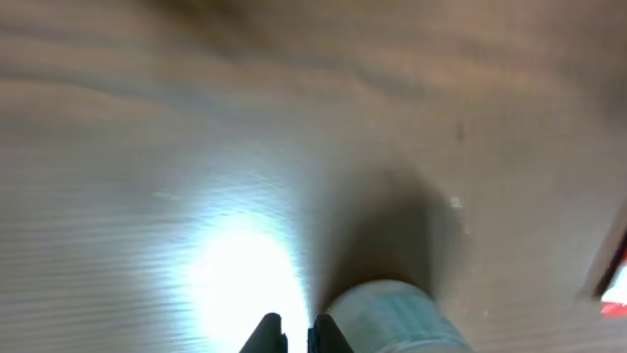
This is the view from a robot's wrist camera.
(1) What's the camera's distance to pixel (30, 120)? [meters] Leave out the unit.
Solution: 0.151
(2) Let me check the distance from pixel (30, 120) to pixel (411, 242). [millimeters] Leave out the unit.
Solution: 178
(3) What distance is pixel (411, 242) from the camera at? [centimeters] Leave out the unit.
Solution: 20.7
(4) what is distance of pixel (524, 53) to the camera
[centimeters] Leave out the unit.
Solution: 18.9
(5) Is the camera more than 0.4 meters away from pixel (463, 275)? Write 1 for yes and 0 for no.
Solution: 0
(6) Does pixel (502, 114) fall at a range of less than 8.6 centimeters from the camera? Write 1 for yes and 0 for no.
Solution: 0
